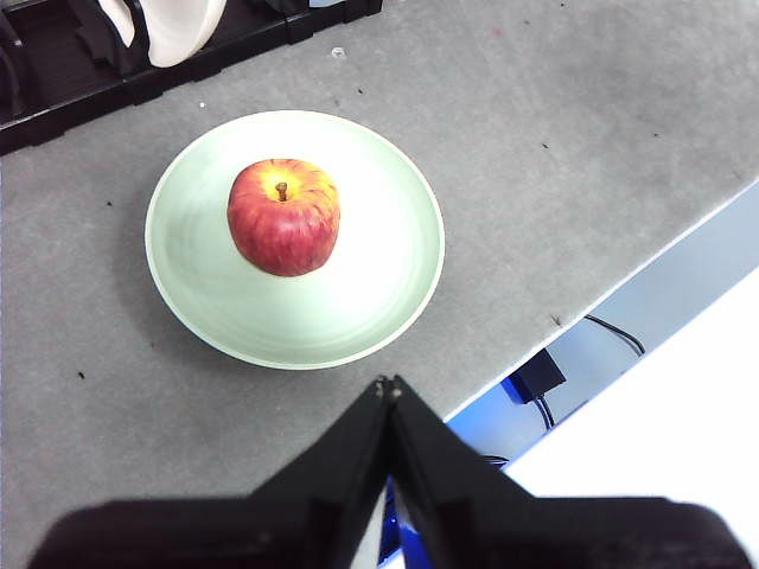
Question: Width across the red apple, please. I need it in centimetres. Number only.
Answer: 6.7

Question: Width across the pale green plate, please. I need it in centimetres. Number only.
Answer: 19.6

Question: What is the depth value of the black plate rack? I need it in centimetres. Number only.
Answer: 40.2

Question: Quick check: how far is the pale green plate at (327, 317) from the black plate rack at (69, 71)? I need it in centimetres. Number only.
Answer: 27.0

